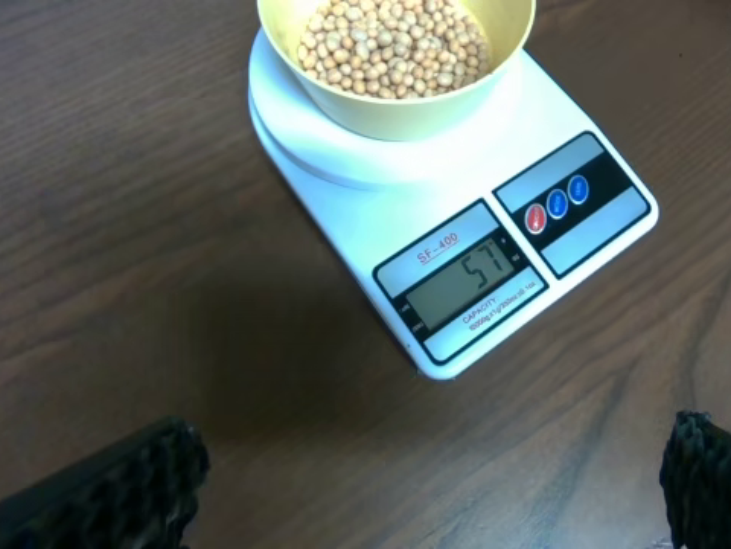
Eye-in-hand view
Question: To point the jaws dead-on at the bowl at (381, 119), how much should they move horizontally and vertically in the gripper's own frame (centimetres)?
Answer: left: 2.3, up: 4.0

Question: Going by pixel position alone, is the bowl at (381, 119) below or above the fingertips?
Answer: above

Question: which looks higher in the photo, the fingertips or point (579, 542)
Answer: the fingertips

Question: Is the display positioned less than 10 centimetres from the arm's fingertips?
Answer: no

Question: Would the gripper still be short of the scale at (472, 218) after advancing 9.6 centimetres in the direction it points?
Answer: yes

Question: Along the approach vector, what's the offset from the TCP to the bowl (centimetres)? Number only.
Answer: 14.3

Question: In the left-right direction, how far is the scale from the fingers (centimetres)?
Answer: right: 1.8

